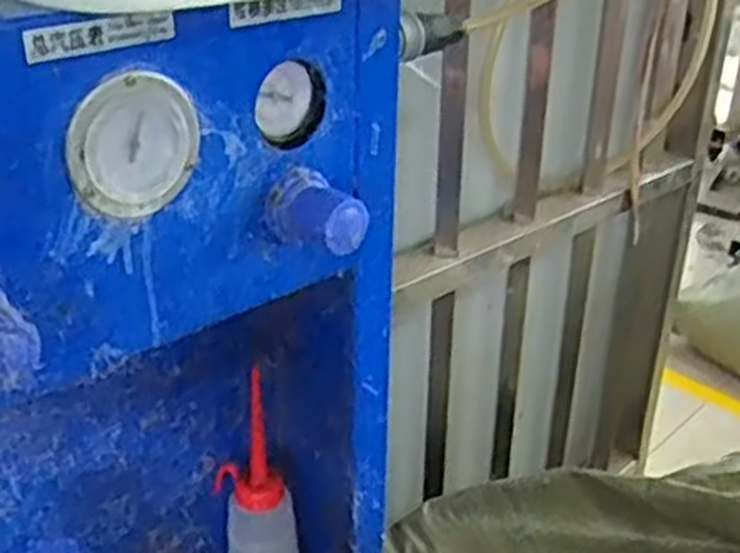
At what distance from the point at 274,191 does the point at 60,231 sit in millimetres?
104

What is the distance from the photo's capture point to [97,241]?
384 millimetres

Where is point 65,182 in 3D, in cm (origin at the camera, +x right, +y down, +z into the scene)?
(-11.6, -3.6, 36.4)

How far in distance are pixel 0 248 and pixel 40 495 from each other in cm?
23.6

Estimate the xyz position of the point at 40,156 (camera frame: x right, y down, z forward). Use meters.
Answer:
(-0.122, -0.045, 0.354)

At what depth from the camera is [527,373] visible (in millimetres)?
1024

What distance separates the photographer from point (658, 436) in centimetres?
212.8

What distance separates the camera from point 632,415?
44.34 inches

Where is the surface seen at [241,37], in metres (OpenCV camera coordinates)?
(-0.054, -0.101, 0.401)

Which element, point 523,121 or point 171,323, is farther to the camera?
point 523,121

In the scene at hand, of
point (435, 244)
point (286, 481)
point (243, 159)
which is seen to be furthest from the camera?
point (435, 244)

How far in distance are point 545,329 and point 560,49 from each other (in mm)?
291

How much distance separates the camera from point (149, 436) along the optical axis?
0.58 meters

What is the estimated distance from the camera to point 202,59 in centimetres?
39.0

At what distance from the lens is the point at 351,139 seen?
18.28 inches

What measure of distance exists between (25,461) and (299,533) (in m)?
0.21

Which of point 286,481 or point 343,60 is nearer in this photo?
point 343,60

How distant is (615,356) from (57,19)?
34.18 inches

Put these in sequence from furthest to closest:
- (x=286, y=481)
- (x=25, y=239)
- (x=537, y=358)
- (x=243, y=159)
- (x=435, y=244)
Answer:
(x=537, y=358)
(x=435, y=244)
(x=286, y=481)
(x=243, y=159)
(x=25, y=239)

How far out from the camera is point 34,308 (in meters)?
0.37

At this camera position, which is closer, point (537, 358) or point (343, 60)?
point (343, 60)

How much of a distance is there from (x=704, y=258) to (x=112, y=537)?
2287mm

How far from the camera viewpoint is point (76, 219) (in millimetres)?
373
